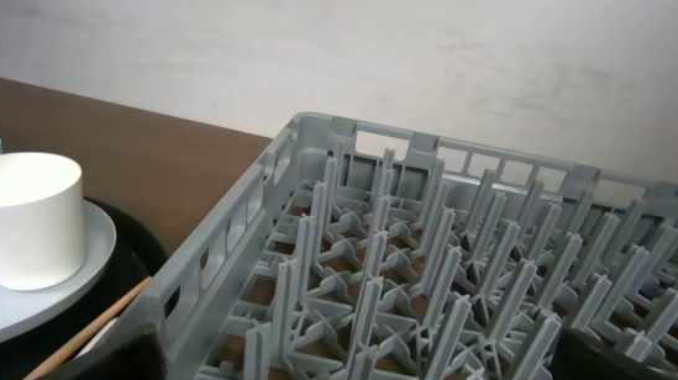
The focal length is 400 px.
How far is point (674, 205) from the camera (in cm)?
45.8
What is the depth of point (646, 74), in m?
0.503
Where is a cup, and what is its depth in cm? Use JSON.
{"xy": [24, 220], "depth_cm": 25.3}
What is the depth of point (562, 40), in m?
0.503
